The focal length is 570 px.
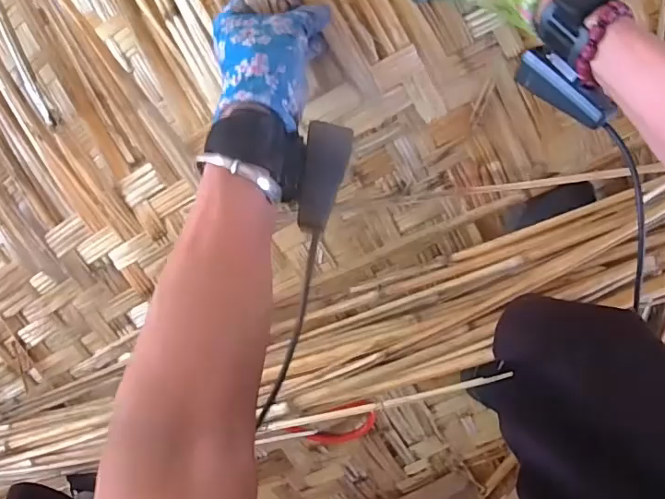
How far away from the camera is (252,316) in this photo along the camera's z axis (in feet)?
0.988

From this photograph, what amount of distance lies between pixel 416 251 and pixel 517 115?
0.150 m

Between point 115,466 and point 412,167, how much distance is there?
1.134ft

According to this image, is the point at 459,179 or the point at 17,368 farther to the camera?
the point at 17,368

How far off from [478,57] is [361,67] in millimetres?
101

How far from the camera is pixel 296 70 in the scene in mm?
359

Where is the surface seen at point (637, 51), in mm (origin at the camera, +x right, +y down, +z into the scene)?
(162, -106, 258)

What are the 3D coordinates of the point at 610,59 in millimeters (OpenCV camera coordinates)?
(152, -105, 272)

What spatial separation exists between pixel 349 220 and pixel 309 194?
0.144m

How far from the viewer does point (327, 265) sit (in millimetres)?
510

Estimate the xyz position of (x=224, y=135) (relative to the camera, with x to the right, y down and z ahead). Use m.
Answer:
(-0.063, -0.066, 0.322)

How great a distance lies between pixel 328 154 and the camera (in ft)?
1.158

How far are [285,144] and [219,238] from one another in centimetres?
8.9

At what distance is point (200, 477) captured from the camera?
235 mm

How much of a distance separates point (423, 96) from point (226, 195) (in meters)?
0.222

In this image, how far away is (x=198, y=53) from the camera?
16.97 inches

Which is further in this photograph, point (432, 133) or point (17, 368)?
point (17, 368)

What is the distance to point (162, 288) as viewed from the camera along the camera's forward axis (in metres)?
0.279

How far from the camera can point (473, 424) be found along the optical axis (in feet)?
1.901

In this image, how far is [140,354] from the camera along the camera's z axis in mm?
259
